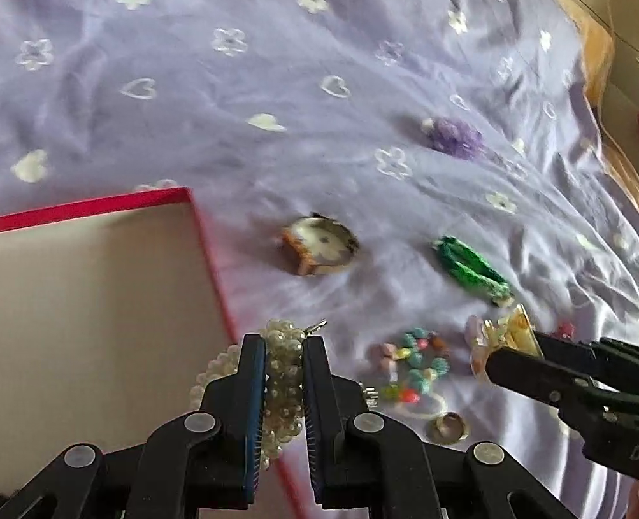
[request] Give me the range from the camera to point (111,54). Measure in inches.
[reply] Approximately 14.2in.
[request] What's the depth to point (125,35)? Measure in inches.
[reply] Approximately 14.4in.
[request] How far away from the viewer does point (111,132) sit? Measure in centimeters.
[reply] 32.8cm from the camera.
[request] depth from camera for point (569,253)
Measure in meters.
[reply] It's 0.407m away.
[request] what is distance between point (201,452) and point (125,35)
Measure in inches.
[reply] Roughly 18.4in.
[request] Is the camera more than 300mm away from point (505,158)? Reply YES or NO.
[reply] YES
